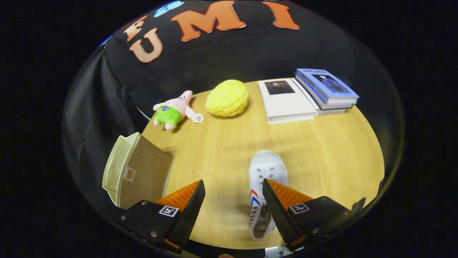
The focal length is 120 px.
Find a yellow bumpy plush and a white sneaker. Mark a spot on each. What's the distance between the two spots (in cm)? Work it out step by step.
Yellow bumpy plush: pixel (227, 98), depth ≈ 37.3 cm
White sneaker: pixel (266, 172), depth ≈ 22.2 cm
Offset in the image plane ≈ 24.0 cm
Depth offset = 37.3 − 22.2 = 15.1 cm
Distance = √(offset in the image plane² + depth offset²) = √(24.0² + 15.1²) = 28.4 cm
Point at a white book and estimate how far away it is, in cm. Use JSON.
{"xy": [286, 100], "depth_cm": 36.6}
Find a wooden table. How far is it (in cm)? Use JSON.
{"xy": [322, 150], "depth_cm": 24.7}
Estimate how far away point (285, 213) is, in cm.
6.5
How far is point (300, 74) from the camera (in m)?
0.377
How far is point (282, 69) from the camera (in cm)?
52.8
